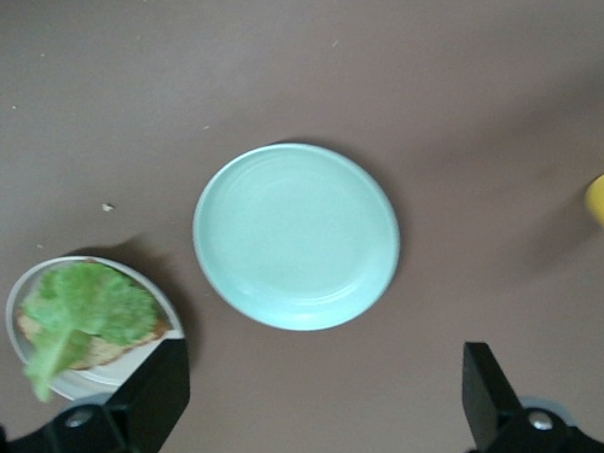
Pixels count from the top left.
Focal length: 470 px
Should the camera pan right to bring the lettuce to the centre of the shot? no
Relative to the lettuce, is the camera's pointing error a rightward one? yes
